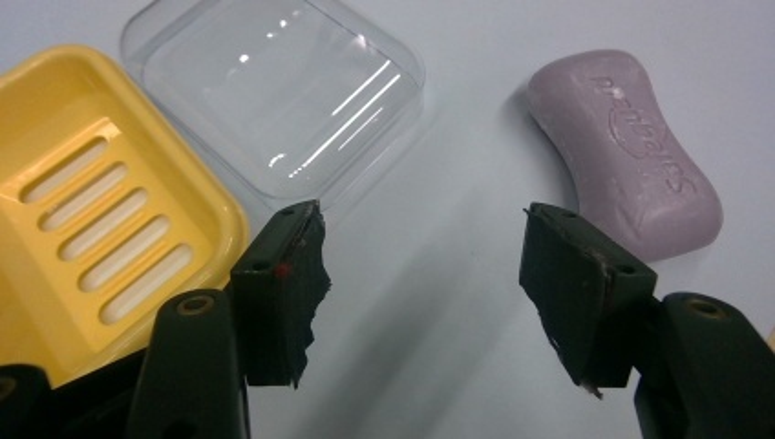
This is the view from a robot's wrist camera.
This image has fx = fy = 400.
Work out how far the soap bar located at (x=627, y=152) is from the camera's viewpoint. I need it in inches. It's about 5.8 in away.
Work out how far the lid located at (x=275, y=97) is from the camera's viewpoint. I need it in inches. It's about 7.7 in away.
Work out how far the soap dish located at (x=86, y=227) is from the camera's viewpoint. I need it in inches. It's about 6.5 in away.
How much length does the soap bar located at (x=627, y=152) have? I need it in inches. My estimate is 3.5 in.
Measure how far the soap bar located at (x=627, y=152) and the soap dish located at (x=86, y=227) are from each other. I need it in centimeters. Roughly 22.0 cm.
